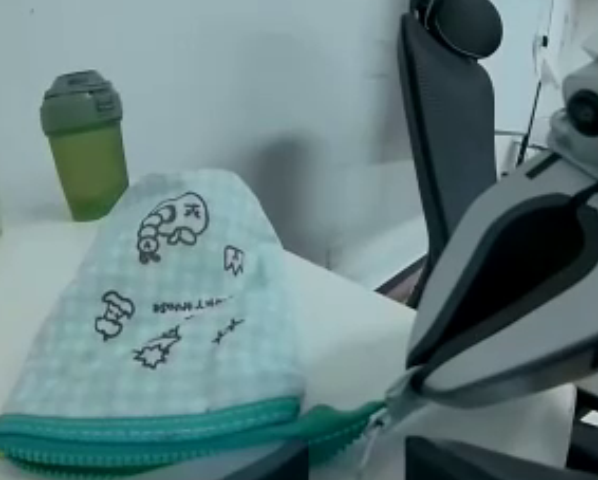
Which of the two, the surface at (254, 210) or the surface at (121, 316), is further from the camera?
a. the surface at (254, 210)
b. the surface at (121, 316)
a
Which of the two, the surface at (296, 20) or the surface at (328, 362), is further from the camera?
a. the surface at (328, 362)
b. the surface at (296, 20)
b
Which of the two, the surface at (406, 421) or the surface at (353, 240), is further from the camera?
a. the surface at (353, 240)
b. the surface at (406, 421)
a
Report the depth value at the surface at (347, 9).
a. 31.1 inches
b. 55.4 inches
a
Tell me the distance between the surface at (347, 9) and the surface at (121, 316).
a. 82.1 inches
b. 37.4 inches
b
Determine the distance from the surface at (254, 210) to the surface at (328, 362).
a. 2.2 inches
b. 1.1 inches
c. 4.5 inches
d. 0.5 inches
c
